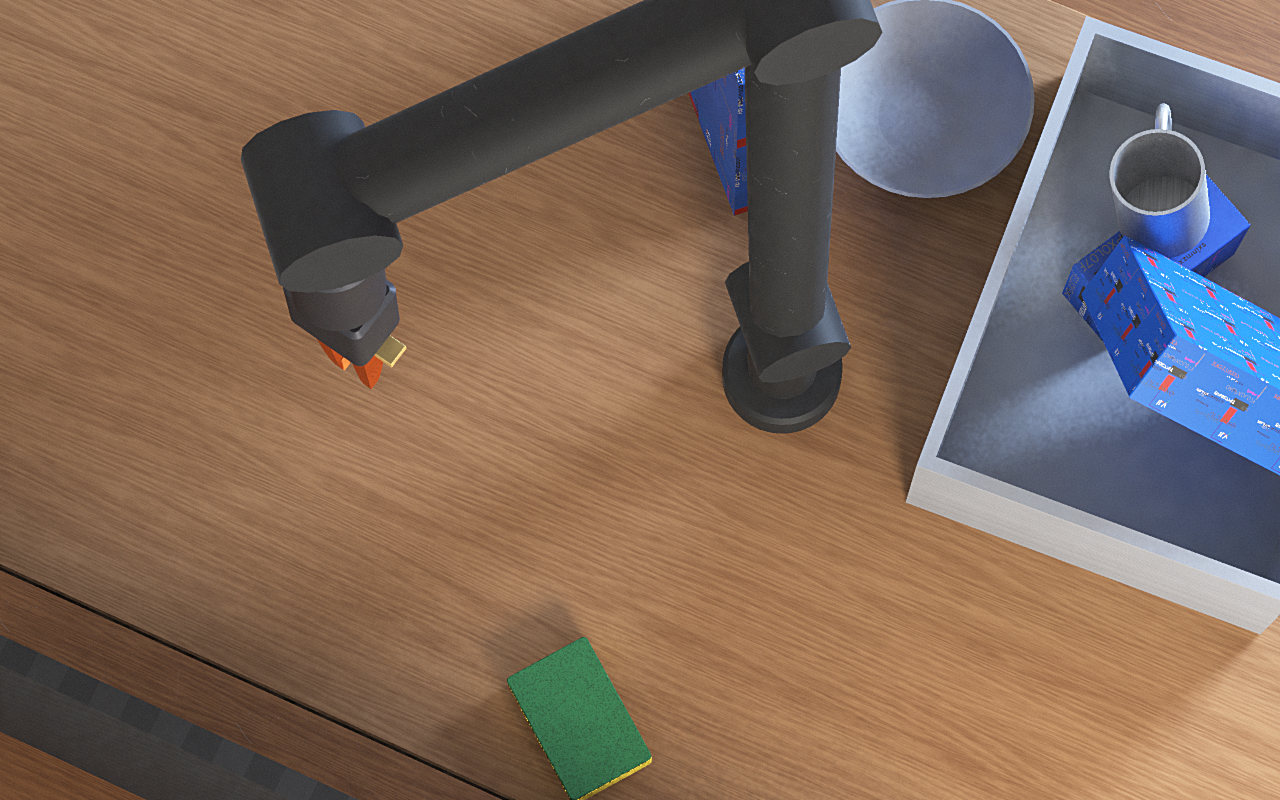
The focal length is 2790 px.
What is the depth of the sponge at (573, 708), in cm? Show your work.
Physical size ≈ 11.3 cm
Edge pixels: (545, 657), (614, 783)
Size in pixels = √((614 − 545)² + (783 − 657)²) = 144 px
Distance = focal length × physical size ÷ size in pixels = 2790 × 11.3 ÷ 144 = 218.9 cm
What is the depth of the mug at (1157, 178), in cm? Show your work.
Physical size ≈ 10.5 cm
Edge pixels: (1149, 130), (1172, 257)
Size in pixels = √((1172 − 1149)² + (257 − 130)²) = 129 px
Distance = focal length × physical size ÷ size in pixels = 2790 × 10.5 ÷ 129 = 227.1 cm
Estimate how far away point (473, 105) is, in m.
1.563
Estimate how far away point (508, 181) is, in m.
2.347
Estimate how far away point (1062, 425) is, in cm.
227.6
